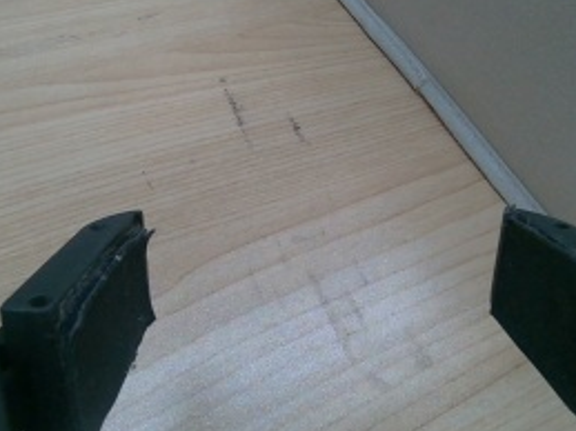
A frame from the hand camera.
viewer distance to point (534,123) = 0.166 meters
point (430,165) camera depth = 0.194 meters
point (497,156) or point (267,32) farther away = point (267,32)
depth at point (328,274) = 0.166 meters
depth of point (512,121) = 0.176 meters
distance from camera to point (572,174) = 0.160 meters
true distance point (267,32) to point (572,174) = 0.146 meters
